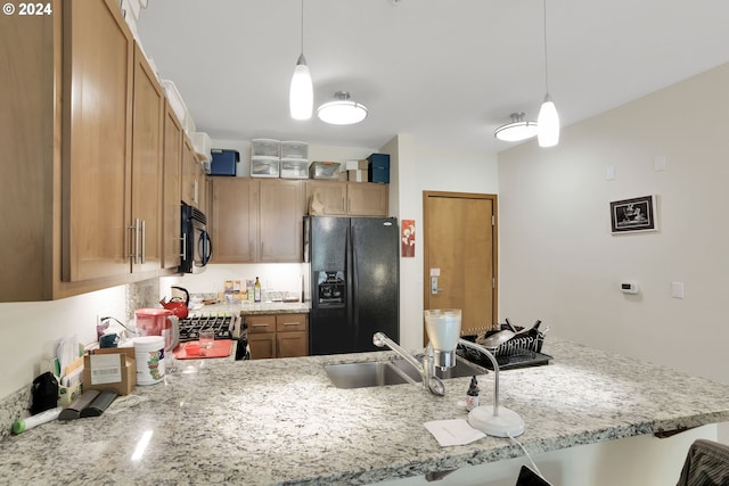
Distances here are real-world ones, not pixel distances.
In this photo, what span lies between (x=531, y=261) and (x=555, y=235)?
432mm

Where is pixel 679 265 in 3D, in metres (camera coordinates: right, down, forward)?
(2.21, 0.16, 2.66)

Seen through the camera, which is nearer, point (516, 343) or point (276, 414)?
point (276, 414)

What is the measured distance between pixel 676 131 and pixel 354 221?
2565mm

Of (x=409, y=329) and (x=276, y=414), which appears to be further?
(x=409, y=329)

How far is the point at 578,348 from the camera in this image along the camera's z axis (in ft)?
6.55

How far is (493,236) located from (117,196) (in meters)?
4.07

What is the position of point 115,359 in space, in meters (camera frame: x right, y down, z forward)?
(-0.90, 0.42, 1.37)

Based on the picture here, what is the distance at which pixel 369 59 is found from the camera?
2385 millimetres

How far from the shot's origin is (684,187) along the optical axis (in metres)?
2.63

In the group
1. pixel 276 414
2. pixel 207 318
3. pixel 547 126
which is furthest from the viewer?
pixel 207 318

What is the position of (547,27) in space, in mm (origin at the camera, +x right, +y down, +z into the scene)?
(985, -1160, 2045)

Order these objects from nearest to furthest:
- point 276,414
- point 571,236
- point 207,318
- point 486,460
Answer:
point 486,460 → point 276,414 → point 207,318 → point 571,236

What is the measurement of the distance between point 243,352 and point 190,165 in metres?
1.42

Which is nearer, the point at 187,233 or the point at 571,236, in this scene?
the point at 187,233

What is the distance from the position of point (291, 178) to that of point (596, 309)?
312cm

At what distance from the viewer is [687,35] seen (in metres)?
2.12

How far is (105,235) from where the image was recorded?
1.08 meters

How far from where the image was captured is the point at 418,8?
74.7 inches

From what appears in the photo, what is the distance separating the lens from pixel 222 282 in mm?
4047

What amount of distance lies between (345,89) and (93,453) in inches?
101

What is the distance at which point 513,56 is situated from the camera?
2338 millimetres

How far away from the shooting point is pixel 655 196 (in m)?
2.80
